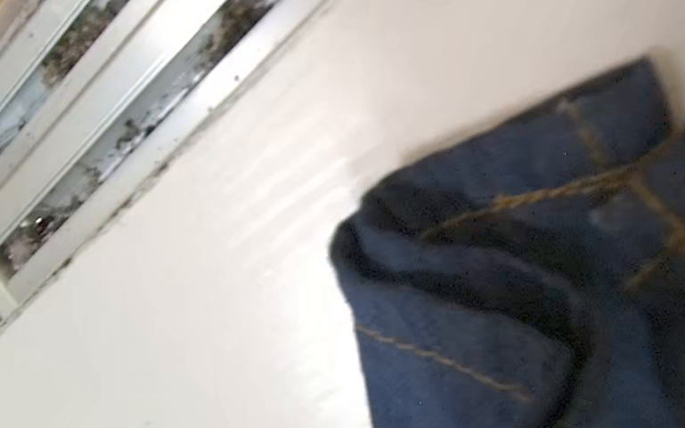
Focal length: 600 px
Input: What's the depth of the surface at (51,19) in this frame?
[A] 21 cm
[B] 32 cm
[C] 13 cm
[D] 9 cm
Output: A
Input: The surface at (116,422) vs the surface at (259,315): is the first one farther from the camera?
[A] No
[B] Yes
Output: B
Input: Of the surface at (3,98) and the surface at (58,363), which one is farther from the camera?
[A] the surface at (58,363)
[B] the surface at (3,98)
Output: B
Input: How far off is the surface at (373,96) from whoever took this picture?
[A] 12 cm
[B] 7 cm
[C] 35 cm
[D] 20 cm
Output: A
